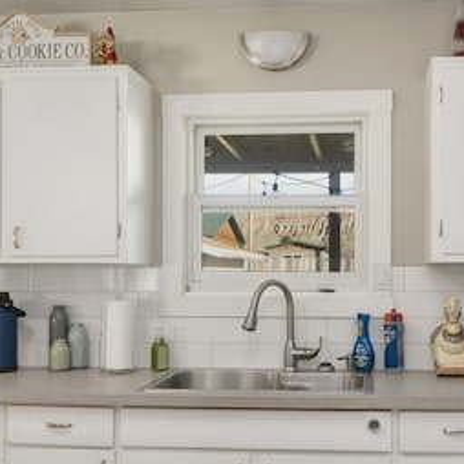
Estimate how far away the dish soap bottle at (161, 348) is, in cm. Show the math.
Edges: (160, 329), (161, 372)
True size ~ 18.6 cm
Size in the image = sqrt((161 - 160)**2 + (372 - 329)**2) = 43 px
Focal length ~ 680 px
Distance from the camera = focal length * true size / size in the image = 680 * 18.6 / 43 = 294.1 cm
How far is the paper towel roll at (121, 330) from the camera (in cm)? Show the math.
Edges: (120, 297), (118, 372)
True size ~ 31.4 cm
Size in the image = sqrt((120 - 118)**2 + (372 - 297)**2) = 75 px
Distance from the camera = focal length * true size / size in the image = 680 * 31.4 / 75 = 284.7 cm
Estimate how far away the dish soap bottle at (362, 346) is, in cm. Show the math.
Edges: (364, 312), (362, 373)
True size ~ 25.7 cm
Size in the image = sqrt((364 - 362)**2 + (373 - 312)**2) = 61 px
Distance from the camera = focal length * true size / size in the image = 680 * 25.7 / 61 = 286.5 cm
